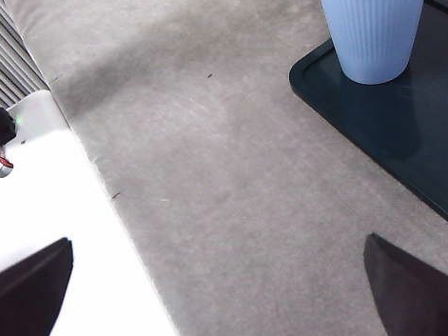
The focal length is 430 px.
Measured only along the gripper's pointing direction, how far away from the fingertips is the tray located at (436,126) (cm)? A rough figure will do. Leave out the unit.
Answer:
21
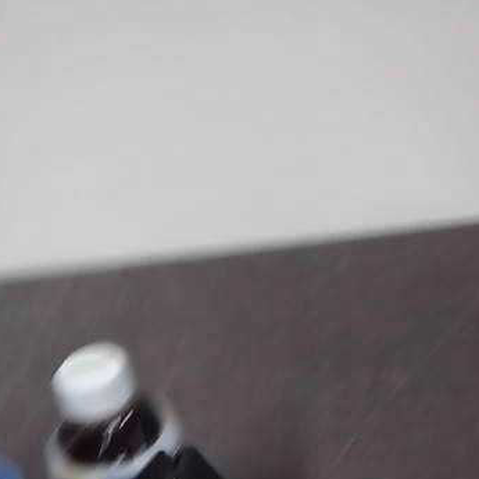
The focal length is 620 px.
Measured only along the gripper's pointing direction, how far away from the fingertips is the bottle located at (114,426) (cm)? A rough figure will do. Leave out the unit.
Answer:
13
